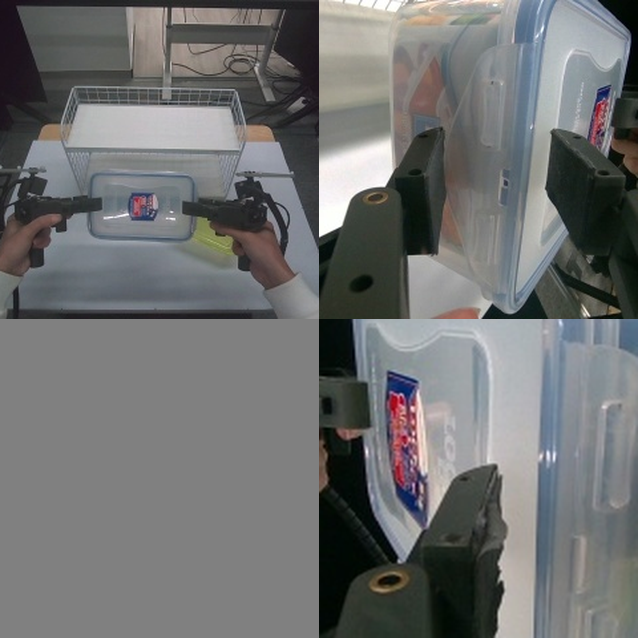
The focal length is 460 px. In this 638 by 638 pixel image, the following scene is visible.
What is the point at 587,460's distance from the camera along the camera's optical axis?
0.266 ft

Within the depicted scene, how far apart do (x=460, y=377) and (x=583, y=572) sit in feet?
0.278

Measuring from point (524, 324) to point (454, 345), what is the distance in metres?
0.066

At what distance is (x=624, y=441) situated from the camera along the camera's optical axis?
0.267 ft

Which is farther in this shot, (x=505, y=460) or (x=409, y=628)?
(x=505, y=460)

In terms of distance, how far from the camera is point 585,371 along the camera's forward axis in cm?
7.7

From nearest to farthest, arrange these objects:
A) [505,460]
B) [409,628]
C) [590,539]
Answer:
[409,628] → [590,539] → [505,460]

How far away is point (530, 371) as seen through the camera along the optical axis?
3.53 inches

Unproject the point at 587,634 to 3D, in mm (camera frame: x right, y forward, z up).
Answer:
(22, 91, -32)

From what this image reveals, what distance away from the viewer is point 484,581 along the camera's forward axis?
76 millimetres

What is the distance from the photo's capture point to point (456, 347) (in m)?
0.148

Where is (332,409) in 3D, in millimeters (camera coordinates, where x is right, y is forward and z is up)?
(-71, 241, 34)

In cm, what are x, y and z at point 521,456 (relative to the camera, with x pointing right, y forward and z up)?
(0.9, 9.6, 0.5)

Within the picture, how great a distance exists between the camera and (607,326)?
3.04 inches

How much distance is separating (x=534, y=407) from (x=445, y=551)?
0.035 meters

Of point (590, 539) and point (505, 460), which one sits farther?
point (505, 460)

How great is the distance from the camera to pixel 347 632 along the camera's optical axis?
59 mm

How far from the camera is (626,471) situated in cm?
8.3

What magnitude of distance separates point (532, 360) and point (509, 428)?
0.019m

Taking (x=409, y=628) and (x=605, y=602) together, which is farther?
(x=605, y=602)

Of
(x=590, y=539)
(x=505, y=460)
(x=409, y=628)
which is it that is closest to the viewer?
(x=409, y=628)

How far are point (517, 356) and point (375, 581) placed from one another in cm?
5.2
